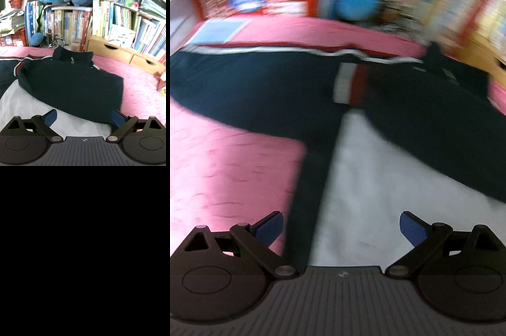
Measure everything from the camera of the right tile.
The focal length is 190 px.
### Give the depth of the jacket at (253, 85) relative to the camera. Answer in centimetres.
Roughly 27.4 centimetres from the viewpoint.

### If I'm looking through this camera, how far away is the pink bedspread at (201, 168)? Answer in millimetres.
The depth is 232 millimetres.

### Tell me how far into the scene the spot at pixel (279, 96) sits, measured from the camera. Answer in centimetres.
Estimated at 27.0 centimetres.

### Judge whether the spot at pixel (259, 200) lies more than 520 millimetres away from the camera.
No

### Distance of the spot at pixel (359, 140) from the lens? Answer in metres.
0.250 metres.

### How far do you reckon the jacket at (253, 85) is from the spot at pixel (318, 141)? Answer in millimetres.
Estimated: 156 millimetres.

